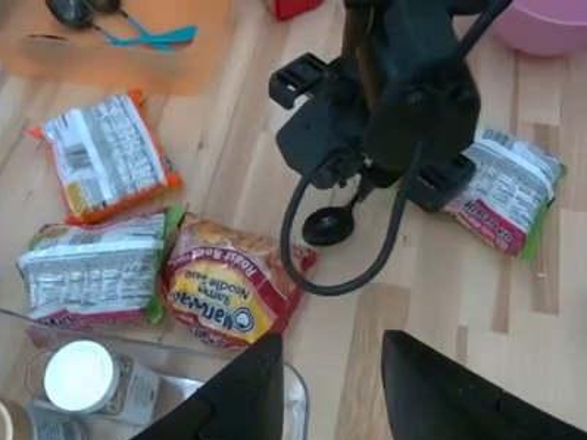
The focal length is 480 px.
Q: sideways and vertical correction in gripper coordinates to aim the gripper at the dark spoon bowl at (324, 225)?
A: right by 1.5 centimetres, down by 5.6 centimetres
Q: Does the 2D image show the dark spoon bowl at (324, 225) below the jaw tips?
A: no
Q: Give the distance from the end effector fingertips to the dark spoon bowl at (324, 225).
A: 33.3 centimetres
